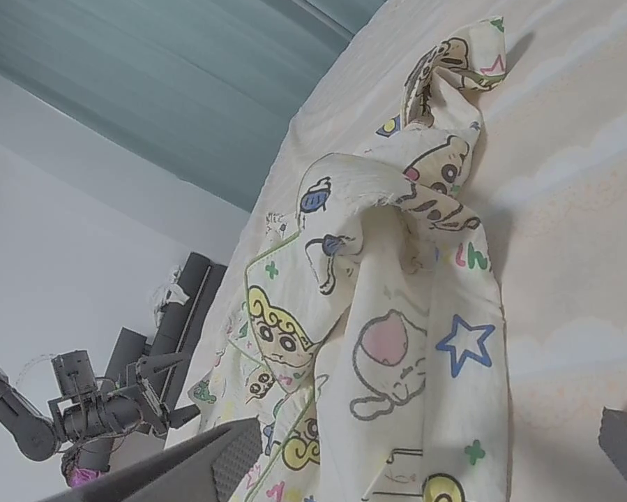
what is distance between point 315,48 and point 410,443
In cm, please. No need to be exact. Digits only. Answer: 171
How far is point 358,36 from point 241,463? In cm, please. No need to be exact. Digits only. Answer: 129
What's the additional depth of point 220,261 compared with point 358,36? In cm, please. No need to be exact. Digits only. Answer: 152
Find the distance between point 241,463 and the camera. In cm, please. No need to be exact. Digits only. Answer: 9
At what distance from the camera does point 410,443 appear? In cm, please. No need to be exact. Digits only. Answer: 12
